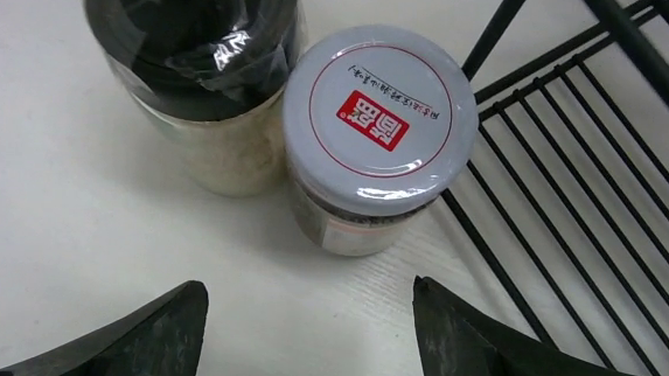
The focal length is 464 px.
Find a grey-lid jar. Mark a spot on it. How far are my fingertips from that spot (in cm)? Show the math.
Where the fingertips would meet: pixel (309, 289), depth ≈ 14.9 cm
Grey-lid jar: pixel (380, 110), depth ≈ 14.1 cm
Forward = object depth − fingertip depth = 14.1 − 14.9 = -0.8 cm
Right of the fingertips ≈ 2.2 cm
Down from the fingertips ≈ -5.6 cm
Straight-line distance = √(forward² + right² + down²) = √((-0.8)² + 2.2² + (-5.6)²) = 6.1 cm
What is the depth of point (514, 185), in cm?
23.9
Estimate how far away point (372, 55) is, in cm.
14.5
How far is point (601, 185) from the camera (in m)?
0.241
